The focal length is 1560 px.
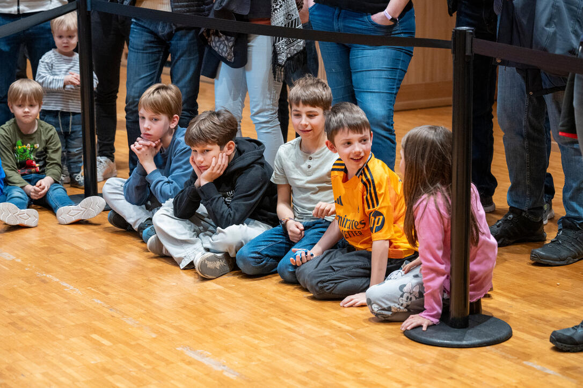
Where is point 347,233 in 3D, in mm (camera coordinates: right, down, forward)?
(203, 145, 5625)

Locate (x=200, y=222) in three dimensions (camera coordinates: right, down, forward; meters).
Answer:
(-0.38, 0.12, 6.51)

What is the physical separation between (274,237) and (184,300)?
2.31ft

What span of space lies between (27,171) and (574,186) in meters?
2.97

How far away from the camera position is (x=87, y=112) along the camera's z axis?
24.6 feet

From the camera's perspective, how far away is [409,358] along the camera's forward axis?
176 inches

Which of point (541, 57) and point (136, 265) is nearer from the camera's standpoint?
point (541, 57)

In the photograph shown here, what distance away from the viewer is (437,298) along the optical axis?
4785mm

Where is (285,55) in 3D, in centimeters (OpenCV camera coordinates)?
(-3, -62, 695)

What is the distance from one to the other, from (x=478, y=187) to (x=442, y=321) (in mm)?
2831

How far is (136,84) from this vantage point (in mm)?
7828

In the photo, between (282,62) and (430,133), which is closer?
(430,133)

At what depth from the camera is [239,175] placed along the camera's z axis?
20.5 ft

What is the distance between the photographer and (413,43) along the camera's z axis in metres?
5.06

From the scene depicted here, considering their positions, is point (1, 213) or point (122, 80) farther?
point (122, 80)

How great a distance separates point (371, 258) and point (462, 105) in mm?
1078

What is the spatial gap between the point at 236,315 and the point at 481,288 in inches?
33.2

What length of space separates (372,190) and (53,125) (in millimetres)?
3759

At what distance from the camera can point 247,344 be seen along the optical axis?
4.72 meters

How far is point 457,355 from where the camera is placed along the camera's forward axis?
448 cm

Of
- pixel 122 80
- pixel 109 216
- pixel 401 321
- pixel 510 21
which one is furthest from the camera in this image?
pixel 122 80

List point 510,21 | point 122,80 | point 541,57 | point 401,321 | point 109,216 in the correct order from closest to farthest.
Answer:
1. point 541,57
2. point 401,321
3. point 510,21
4. point 109,216
5. point 122,80

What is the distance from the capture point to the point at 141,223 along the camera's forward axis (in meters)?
6.90
